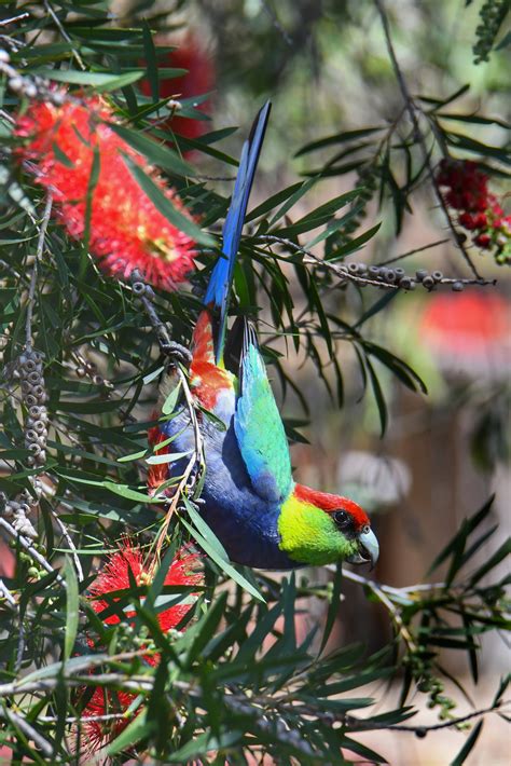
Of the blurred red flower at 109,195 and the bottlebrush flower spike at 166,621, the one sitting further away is the bottlebrush flower spike.
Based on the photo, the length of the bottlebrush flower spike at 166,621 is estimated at 11.8cm.
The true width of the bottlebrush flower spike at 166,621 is 4.8cm.
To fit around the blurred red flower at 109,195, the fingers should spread 5.3cm.
